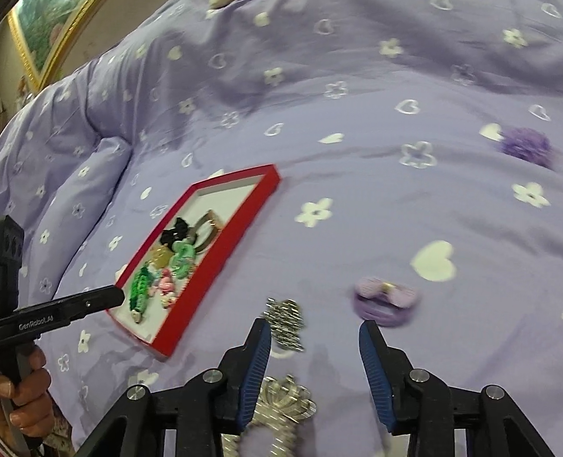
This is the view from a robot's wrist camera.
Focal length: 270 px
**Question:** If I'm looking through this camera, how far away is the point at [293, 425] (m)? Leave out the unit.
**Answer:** 0.136

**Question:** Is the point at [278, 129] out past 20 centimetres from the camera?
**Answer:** Yes.

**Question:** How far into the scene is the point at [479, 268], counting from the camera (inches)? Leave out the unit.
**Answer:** 6.5

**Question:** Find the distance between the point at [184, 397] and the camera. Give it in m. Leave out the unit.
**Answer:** 0.063

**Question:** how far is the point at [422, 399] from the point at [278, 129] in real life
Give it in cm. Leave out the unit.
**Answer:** 48.2

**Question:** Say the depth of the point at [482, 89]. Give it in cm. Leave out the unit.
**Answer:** 30.9

